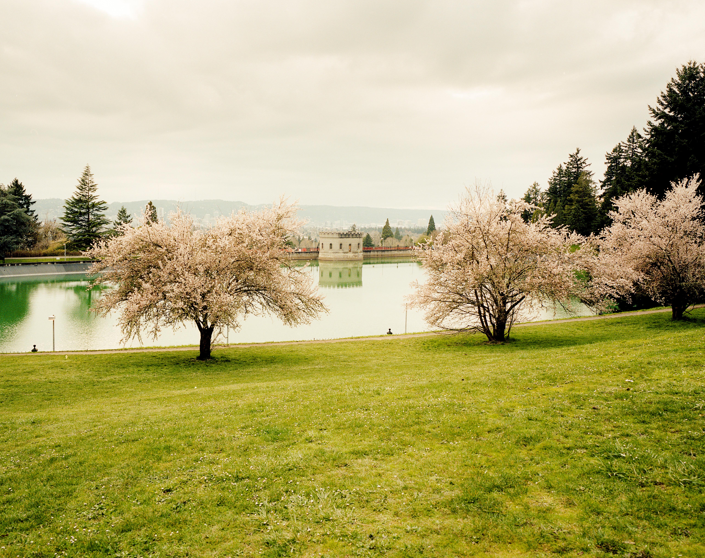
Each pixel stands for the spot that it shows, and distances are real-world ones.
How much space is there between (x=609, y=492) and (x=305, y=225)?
18.4 metres

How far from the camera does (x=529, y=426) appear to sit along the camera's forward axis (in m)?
9.68

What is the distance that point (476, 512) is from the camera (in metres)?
6.85

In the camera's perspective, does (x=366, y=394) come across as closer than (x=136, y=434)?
No

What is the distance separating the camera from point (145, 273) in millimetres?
21545

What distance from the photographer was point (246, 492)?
7564mm

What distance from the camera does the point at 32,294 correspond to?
54470 mm

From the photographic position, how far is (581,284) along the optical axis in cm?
2565

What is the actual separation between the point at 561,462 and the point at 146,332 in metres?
19.2

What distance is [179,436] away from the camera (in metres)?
10.2

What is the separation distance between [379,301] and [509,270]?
32.3m

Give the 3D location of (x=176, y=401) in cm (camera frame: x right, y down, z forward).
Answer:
(-577, 397, 1419)

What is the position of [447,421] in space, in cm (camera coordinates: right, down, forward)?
(210, 319, 1039)

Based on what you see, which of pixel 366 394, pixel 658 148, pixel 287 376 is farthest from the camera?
pixel 658 148

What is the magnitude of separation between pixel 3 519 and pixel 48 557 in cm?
158

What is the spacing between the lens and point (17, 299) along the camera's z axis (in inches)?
1974

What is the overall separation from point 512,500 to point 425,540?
1652mm

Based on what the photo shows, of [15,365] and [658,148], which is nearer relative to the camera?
[15,365]

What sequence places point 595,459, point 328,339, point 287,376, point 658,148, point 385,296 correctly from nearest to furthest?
point 595,459, point 287,376, point 328,339, point 658,148, point 385,296

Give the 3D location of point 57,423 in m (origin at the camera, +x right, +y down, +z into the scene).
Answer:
(-8.17, 3.99, 11.75)

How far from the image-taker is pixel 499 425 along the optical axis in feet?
32.5

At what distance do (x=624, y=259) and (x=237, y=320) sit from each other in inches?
980

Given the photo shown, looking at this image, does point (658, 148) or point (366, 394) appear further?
point (658, 148)
